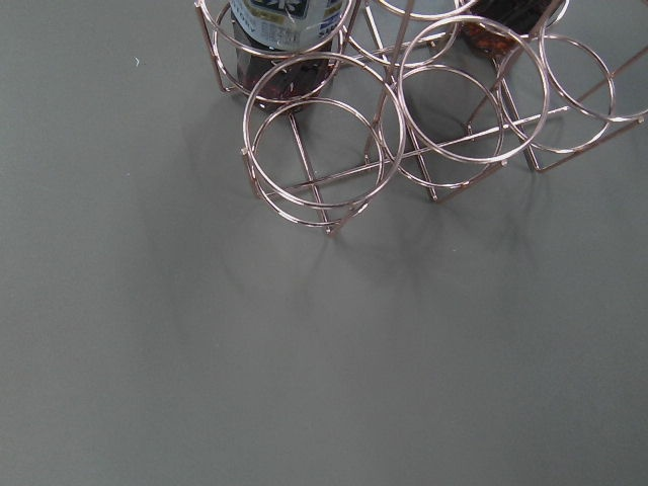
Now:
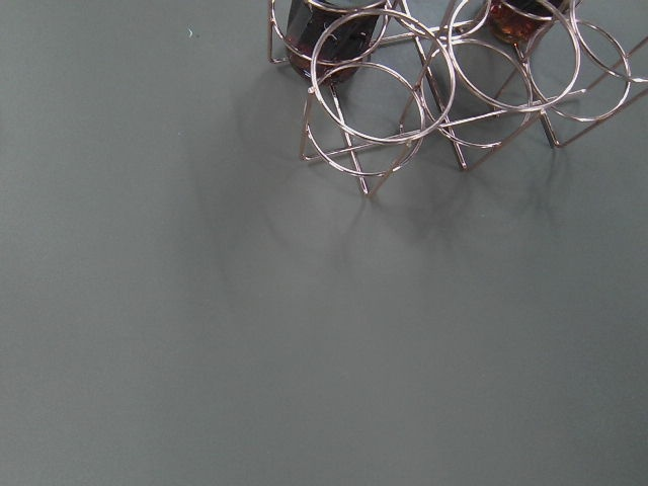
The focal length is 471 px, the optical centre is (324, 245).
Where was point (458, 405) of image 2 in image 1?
[426, 454]
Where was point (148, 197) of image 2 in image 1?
[97, 245]
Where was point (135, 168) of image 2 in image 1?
[82, 214]
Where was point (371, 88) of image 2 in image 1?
[333, 114]
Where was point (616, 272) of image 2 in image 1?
[598, 307]
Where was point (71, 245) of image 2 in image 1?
[19, 299]
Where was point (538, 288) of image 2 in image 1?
[513, 326]
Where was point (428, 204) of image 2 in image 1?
[396, 240]
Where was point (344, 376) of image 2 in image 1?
[307, 427]
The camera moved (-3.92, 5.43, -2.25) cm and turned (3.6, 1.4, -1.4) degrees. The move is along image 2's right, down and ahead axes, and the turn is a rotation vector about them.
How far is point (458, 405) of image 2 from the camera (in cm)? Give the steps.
In image 1: (426, 454)
Lens distortion: small
Corrected for the turn = (426, 454) rotated by (-3.6, -1.4, 1.4) degrees = (411, 492)
Disparity in y = 492 − 405 = 87 px
Pixels from centre = 492 − 245 = 247 px
Depth = (focal length × move down − pixels from centre × move ahead) ÷ disparity = (471 × 5.43 − 247 × (-2.25)) ÷ 87 = (2557.53 − (-555.75)) ÷ 87 = 3113.28 ÷ 87 = 35.8 cm
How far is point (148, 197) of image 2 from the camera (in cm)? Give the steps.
In image 1: (97, 245)
Lens distortion: small
Corrected for the turn = (97, 245) rotated by (-3.6, -1.4, 1.4) degrees = (82, 269)
Disparity in y = 269 − 197 = 72 px
Pixels from centre = 269 − 245 = 24 px
Depth = (focal length × move down − pixels from centre × move ahead) ÷ disparity = (471 × 5.43 − 24 × (-2.25)) ÷ 72 = (2557.53 − (-54)) ÷ 72 = 2611.53 ÷ 72 = 36.3 cm
